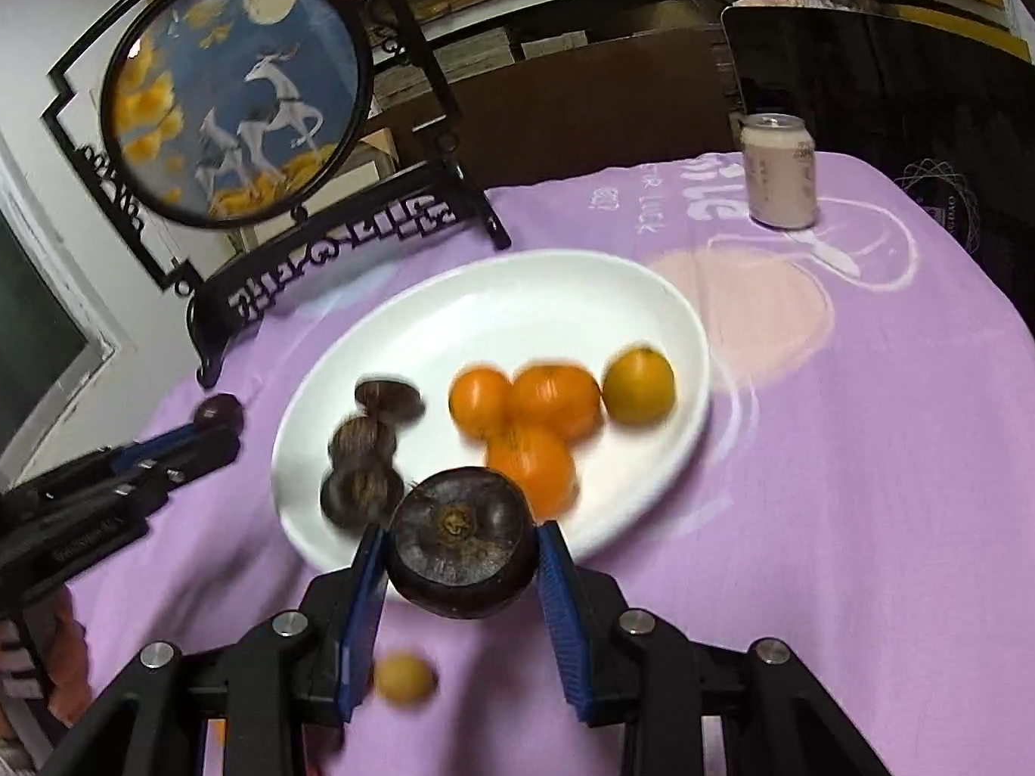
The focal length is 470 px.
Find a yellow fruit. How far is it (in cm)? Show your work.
Pixel: (637, 386)
Edges: (639, 346), (639, 425)
Apparent size = 425 - 346 = 79 px
Actual size ~ 3.6 cm
Distance = focal length * actual size / apparent size = 470 * 3.6 / 79 = 21.4 cm
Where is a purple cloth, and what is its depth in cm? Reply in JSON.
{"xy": [835, 512], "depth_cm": 14.7}
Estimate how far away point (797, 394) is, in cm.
19.4
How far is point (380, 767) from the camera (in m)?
0.152
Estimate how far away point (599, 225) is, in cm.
40.2
